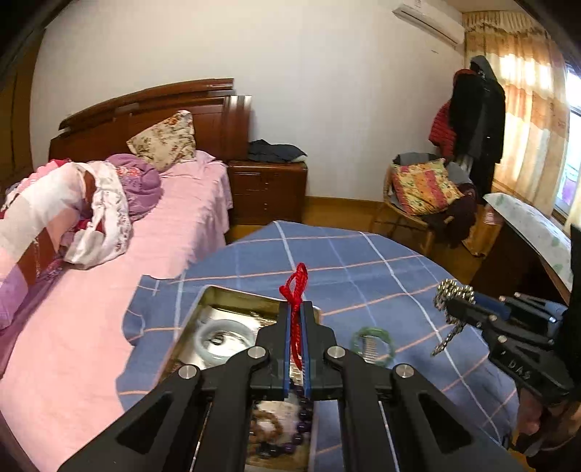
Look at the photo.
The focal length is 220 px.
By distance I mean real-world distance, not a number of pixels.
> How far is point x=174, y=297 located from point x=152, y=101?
About 65.6 inches
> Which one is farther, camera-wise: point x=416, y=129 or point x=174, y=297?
Point x=416, y=129
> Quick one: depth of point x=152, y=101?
About 44.0 inches
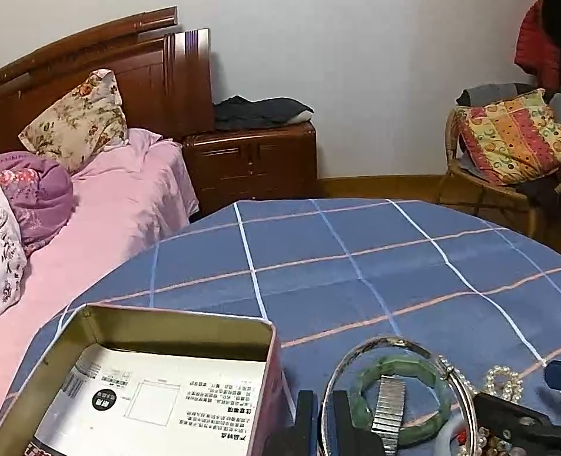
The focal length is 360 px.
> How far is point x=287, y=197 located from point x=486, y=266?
About 49.3 inches
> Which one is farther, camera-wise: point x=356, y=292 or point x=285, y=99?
Point x=285, y=99
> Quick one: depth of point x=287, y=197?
About 60.6 inches
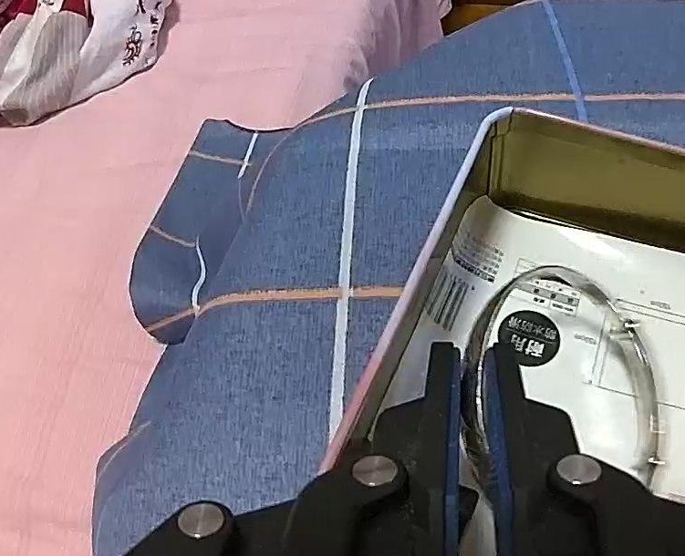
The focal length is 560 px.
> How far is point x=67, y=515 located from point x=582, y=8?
About 16.3 inches
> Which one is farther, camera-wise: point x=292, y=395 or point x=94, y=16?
Point x=94, y=16
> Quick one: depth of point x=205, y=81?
About 21.1 inches
